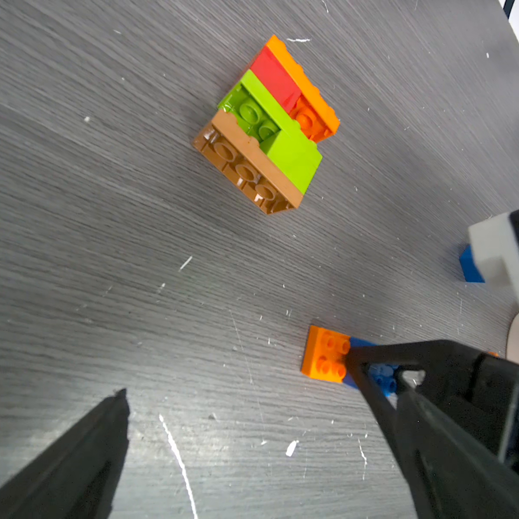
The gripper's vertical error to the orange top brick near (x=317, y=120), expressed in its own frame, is 2.9 inches up.
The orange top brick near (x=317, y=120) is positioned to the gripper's right.
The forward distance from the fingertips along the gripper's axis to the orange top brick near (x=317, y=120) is 5.4 inches.
